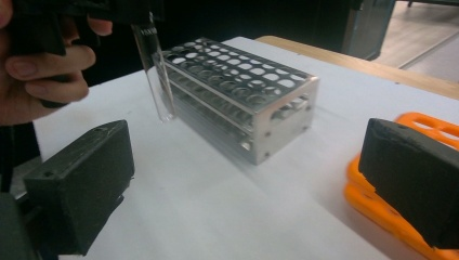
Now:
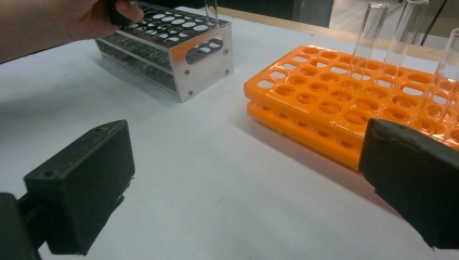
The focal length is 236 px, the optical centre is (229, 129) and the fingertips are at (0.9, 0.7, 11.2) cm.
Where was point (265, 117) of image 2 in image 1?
[371, 210]
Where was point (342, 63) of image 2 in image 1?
out of view
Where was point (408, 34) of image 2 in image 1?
out of view
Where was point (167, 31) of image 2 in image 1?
[247, 85]
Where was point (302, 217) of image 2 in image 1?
out of view
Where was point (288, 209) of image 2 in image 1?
out of view
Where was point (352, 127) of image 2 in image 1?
out of view
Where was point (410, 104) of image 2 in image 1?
out of view
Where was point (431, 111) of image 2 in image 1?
out of view
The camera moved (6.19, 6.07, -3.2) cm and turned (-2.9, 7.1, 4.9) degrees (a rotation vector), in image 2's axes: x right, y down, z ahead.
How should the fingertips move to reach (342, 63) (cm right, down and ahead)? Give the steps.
Match in image 1: out of view, so can't triangulate
Estimated depth ≈ 25.2 cm
Right of the camera = (x - centre x) * depth / focal length = (342 - 229) * 25.2 / 236 = 12.1 cm
Down from the camera = (y - centre y) * depth / focal length = (63 - 129) * 25.2 / 236 = -7.0 cm
Offset = (right, down, depth) - fingertips = (12.1, -7.0, 25.2) - (0.9, 0.7, 11.2) = (11.2, -7.7, 14.0) cm
Would closing now pinch that exact spot? no
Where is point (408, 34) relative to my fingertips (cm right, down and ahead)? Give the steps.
Match in image 1: out of view, so can't triangulate
Estimated depth ≈ 19.1 cm
Right of the camera ≈ 14.7 cm
Down from the camera ≈ -7.8 cm
Offset = (right, down, depth) - fingertips = (14.7, -7.8, 19.1) - (0.9, 0.7, 11.2) = (13.8, -8.5, 7.9) cm
Would closing now pinch that exact spot? no
